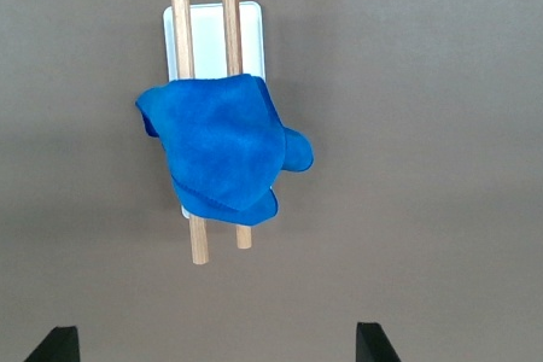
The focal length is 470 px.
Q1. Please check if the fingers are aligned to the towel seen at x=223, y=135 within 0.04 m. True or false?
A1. false

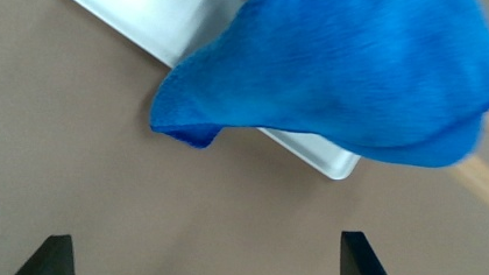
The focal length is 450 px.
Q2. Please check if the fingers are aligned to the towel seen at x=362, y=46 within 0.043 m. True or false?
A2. false

